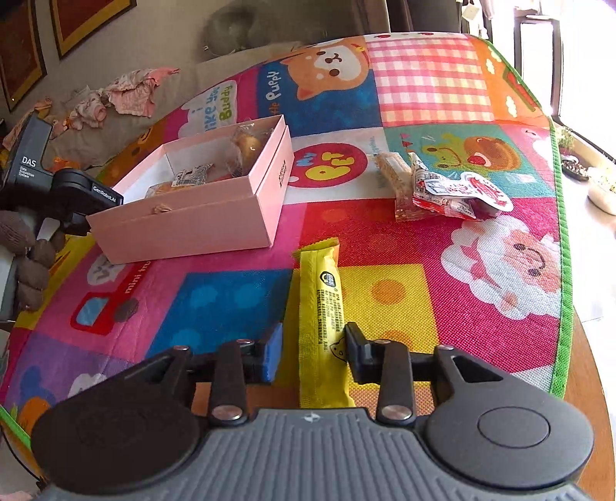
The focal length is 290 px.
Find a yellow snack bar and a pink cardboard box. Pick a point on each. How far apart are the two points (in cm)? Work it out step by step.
Yellow snack bar: pixel (323, 380), depth ≈ 11.7 cm
Pink cardboard box: pixel (236, 212), depth ≈ 22.3 cm
Offset in the image plane ≈ 11.1 cm
Depth offset = 22.3 − 11.7 = 10.6 cm
Distance = √(offset in the image plane² + depth offset²) = √(11.1² + 10.6²) = 15.3 cm
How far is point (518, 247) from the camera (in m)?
0.199
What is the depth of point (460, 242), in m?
0.215
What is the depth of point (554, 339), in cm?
13.2
